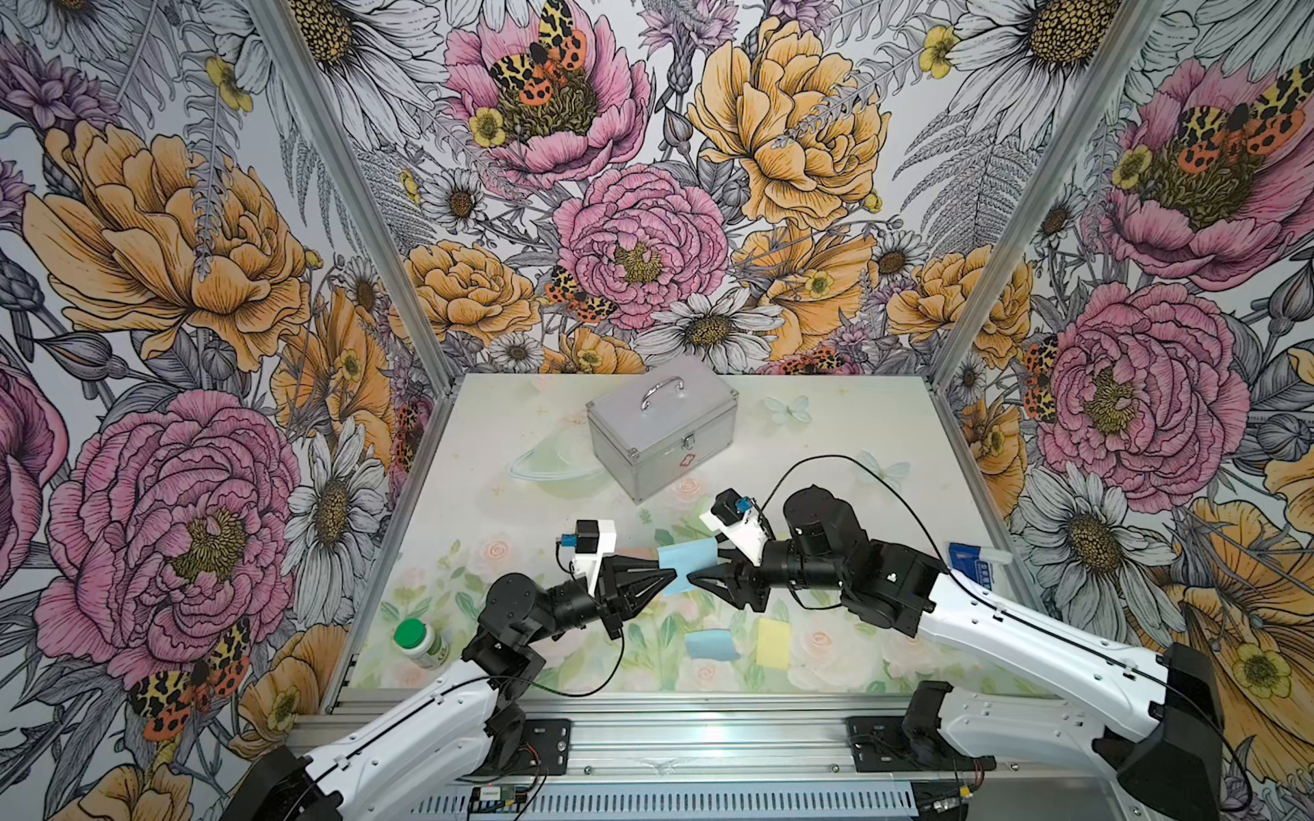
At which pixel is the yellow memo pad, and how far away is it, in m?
(774, 648), 0.851 m
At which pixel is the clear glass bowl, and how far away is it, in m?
(569, 465), 1.080 m
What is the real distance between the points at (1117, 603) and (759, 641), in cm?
54.1
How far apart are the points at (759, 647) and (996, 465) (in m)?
0.65
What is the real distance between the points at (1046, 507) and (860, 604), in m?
0.63
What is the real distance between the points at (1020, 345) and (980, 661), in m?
0.58
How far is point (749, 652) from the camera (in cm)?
84.4
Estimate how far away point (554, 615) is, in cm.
64.0
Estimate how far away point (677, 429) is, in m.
0.94
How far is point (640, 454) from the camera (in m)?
0.91
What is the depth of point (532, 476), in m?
1.07
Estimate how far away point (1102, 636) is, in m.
0.82
